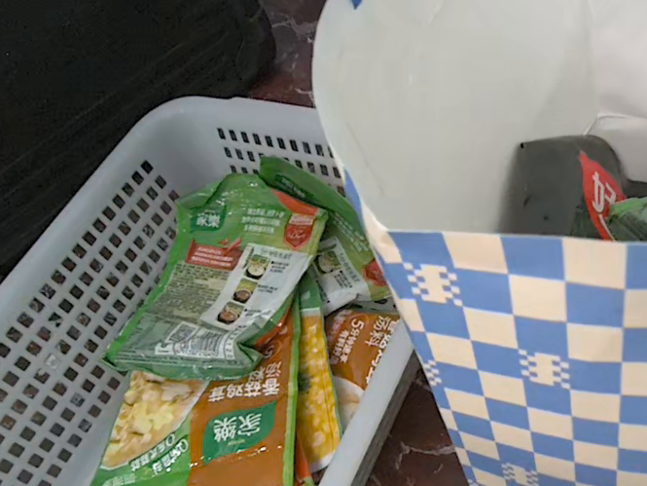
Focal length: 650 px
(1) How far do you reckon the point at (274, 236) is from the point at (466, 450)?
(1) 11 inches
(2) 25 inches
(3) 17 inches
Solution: 1
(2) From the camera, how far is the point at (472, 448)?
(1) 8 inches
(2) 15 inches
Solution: 1
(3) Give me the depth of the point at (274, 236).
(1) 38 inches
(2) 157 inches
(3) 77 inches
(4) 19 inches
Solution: 4
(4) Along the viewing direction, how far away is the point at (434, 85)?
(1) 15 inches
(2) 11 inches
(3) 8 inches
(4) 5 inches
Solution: 2
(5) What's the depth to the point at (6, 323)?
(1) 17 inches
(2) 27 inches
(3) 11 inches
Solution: 1
